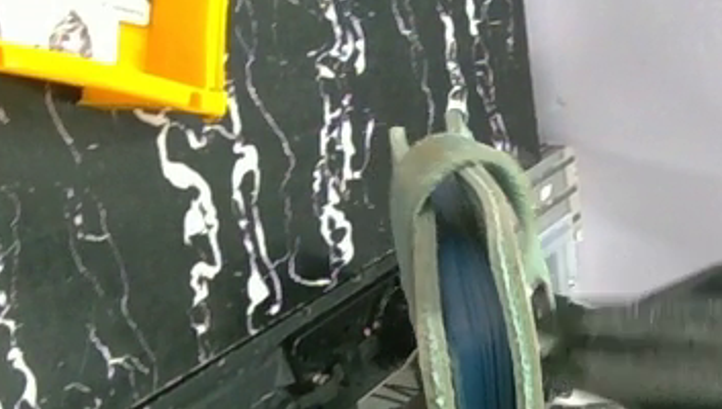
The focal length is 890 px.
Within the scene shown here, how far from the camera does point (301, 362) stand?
0.571 meters

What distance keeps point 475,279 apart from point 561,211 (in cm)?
73.2

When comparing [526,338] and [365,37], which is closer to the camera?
[526,338]

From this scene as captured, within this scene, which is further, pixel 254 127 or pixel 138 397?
pixel 254 127

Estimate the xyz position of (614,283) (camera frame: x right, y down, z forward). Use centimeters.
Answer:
(24.8, 7.6, 83.6)

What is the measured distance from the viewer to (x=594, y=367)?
5.36 inches

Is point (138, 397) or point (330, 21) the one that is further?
point (330, 21)

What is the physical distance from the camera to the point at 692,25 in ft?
2.291

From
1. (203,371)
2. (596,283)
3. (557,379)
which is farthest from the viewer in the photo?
(596,283)

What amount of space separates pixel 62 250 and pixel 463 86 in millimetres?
353

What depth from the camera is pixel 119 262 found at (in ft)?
1.560

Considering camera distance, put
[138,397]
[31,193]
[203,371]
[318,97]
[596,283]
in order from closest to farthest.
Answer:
1. [31,193]
2. [138,397]
3. [203,371]
4. [318,97]
5. [596,283]

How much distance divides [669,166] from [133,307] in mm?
481

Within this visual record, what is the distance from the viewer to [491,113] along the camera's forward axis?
0.735m

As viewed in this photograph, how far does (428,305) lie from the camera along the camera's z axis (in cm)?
12.0

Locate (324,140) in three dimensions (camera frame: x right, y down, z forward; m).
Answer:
(-0.021, -0.040, 0.584)

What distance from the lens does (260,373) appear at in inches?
21.78

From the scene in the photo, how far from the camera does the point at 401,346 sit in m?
0.635

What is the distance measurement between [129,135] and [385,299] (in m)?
0.218

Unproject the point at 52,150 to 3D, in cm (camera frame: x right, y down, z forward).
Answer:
(-14.1, -2.4, 44.5)

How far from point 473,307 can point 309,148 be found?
1.512 ft

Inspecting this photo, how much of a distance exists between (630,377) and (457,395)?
38 millimetres

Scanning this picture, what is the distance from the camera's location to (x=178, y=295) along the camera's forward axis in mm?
505
